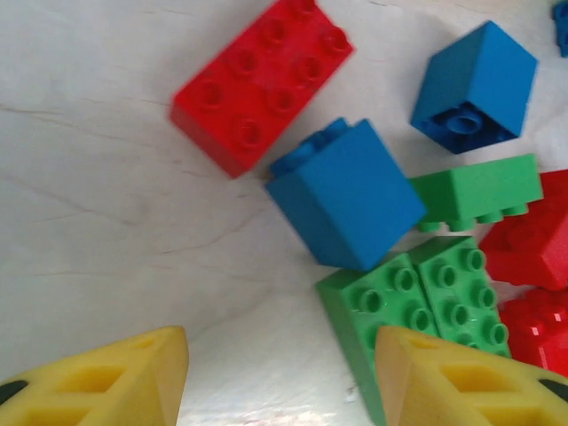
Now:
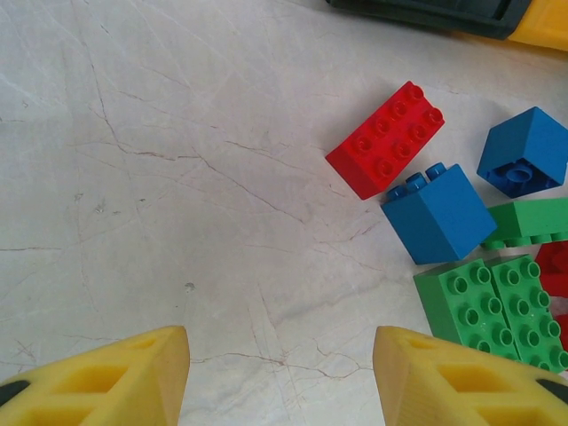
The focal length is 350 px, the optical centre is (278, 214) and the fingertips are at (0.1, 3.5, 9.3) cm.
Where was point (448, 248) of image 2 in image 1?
[352, 250]
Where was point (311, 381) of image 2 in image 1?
out of view
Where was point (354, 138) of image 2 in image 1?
[195, 87]
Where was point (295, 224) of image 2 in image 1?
[119, 229]
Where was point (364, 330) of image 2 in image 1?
[240, 371]
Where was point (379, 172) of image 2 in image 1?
[238, 141]
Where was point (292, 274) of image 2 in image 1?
[116, 309]
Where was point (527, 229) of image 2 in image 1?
[469, 207]
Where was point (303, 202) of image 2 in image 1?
[132, 194]
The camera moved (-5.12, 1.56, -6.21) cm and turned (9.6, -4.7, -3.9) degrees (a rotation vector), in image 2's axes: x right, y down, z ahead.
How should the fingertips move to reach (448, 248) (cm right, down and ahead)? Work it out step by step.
Same point in image 1: (352, 250)
Lens distortion: small
With the camera's turn undone = (352, 250) rotated by (-9.6, 4.7, 3.9) degrees = (381, 319)
Parallax in y = 319 - 248 = 71 px
Pixels from centre = 319 - 214 = 105 px
Depth = (focal length * move down - pixels from centre * move ahead) / parallax = (350 * 1.56 - 105 * (-6.21)) / 71 = (546 - (-652.05)) / 71 = 1198.05 / 71 = 16.9 cm
Right of the camera = (x - centre x) * depth / focal length = (448 - 278) * 16.9 / 350 = 8.2 cm
Down from the camera = (y - centre y) * depth / focal length = (248 - 214) * 16.9 / 350 = 1.6 cm
Offset = (right, down, depth) - fingertips = (8.2, 1.6, 16.9) - (0.1, 3.5, 9.3) = (8.1, -1.9, 7.6) cm
Between the fingers? no
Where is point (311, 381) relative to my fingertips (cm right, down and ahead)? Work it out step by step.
Same point in image 1: out of view, so can't triangulate
Depth ~ 16.1 cm
Right of the camera = (x - centre x) * depth / focal length = (311 - 278) * 16.1 / 350 = 1.5 cm
Down from the camera = (y - centre y) * depth / focal length = (381 - 214) * 16.1 / 350 = 7.7 cm
Offset = (right, down, depth) - fingertips = (1.5, 7.7, 16.1) - (0.1, 3.5, 9.3) = (1.4, 4.2, 6.8) cm
Between the fingers? no
